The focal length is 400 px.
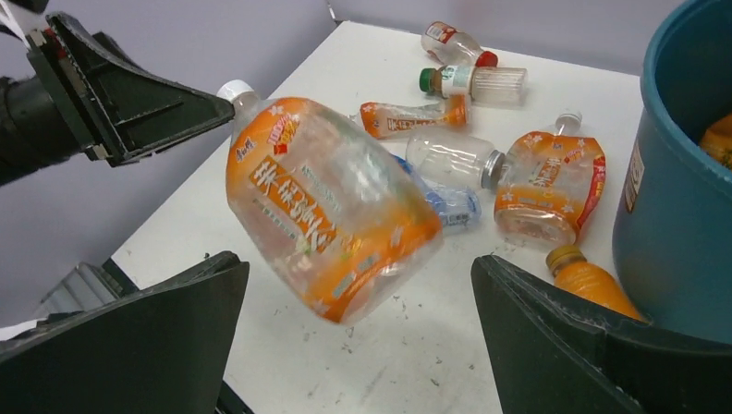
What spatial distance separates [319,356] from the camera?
0.504 metres

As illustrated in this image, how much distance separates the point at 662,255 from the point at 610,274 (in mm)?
119

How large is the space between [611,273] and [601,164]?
5.14 inches

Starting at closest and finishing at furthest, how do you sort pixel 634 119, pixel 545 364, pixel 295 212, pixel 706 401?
pixel 706 401 → pixel 545 364 → pixel 295 212 → pixel 634 119

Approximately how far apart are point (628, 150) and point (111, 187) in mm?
830

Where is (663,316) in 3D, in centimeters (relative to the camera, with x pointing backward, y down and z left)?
(-35.4, 9.8, -26.6)

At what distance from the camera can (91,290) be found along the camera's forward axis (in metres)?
0.678

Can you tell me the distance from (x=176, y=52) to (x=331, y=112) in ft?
1.934

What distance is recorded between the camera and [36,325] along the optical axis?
44.4 cm

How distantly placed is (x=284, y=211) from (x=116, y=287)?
0.578 m

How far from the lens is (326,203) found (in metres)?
0.241

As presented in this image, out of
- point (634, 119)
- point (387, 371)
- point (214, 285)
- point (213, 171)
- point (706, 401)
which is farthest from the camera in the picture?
point (213, 171)

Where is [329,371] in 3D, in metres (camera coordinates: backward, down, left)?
(-0.489, 0.201, 0.045)

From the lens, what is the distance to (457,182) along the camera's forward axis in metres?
0.563

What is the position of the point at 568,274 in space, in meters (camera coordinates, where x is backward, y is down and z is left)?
(-0.421, 0.072, -0.214)

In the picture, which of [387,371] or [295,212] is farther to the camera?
[387,371]

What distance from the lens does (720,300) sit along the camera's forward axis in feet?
0.927

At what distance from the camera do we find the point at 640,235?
32.7 cm

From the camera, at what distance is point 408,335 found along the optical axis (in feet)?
1.591

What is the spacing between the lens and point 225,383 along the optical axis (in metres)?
0.520

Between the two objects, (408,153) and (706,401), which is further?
(408,153)

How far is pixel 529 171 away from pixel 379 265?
34.6cm

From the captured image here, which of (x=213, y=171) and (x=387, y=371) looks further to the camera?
(x=213, y=171)
